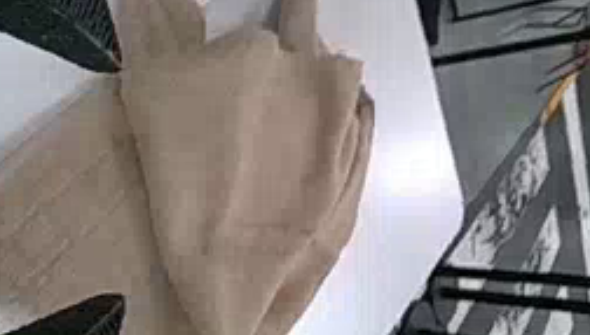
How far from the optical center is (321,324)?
1.741 ft

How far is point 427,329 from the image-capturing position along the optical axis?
2.30 m

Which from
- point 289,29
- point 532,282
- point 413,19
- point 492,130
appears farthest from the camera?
point 492,130

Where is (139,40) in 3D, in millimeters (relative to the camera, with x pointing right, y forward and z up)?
(-114, 381, 93)

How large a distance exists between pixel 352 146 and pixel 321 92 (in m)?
0.06

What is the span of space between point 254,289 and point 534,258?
3.98 m

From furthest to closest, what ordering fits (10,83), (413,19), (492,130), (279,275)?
(492,130), (413,19), (279,275), (10,83)

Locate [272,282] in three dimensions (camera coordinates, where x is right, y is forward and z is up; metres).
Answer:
(-0.018, 0.421, -0.095)

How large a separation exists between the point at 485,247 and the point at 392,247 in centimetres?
266.1

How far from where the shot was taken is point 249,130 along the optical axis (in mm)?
412

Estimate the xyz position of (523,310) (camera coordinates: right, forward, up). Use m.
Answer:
(1.631, 3.527, -1.021)

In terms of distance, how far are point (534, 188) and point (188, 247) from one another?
4060 mm

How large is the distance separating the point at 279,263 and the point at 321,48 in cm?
24.0

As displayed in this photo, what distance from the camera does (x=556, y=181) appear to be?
4.38 meters

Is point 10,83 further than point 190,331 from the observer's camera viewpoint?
No

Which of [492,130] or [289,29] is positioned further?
[492,130]

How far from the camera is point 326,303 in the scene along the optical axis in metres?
0.54

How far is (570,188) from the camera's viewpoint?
15.650ft

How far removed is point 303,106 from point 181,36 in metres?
0.12

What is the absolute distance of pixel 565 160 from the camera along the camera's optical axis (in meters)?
4.70

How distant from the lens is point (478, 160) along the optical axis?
303.8 cm

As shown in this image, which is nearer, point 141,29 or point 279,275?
point 141,29

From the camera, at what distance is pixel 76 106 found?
34.6cm
